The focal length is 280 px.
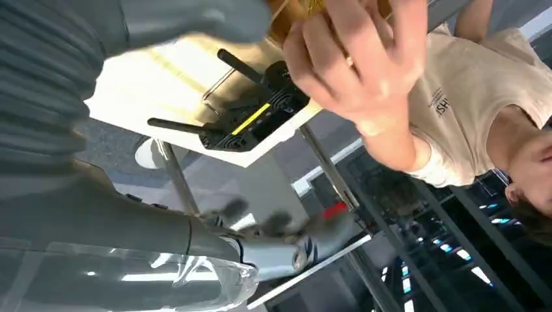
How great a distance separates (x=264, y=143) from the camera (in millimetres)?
639

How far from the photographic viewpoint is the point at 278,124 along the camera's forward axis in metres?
0.53

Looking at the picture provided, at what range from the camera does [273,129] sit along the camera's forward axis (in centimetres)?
53.3
